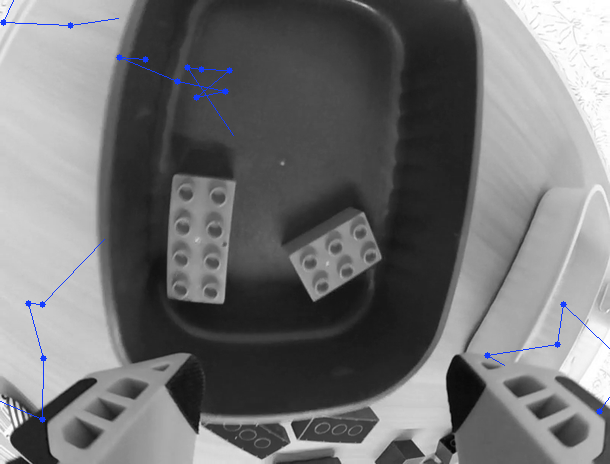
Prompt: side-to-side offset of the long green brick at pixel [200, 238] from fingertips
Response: 5.7 cm left

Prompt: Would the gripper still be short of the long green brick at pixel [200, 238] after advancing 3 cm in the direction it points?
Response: Yes

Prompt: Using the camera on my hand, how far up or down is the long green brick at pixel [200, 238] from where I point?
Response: 1.1 cm up

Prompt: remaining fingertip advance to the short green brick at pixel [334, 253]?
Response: 9.0 cm

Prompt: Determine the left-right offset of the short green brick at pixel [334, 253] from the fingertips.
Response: 0.9 cm right

